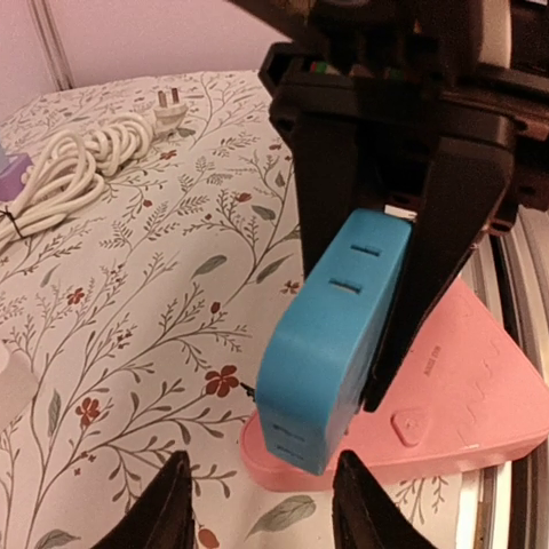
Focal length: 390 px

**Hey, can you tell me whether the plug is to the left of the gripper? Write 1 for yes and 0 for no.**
1

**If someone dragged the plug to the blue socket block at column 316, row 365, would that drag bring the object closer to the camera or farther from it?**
closer

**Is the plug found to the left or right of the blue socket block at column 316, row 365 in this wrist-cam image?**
left

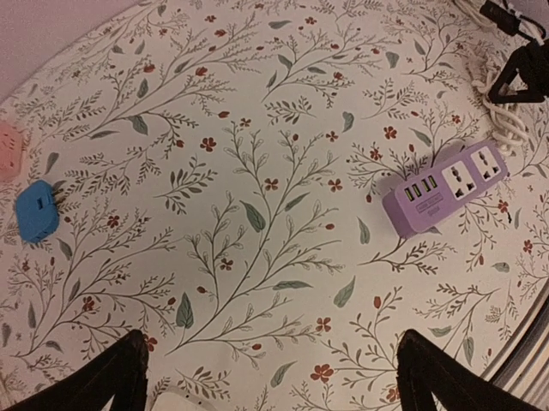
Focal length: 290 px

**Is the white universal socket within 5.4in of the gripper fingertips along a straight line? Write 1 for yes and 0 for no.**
0

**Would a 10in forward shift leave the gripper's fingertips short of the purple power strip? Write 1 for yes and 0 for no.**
0

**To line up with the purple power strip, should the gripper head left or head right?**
right

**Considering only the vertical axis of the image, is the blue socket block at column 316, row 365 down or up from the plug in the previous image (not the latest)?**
down

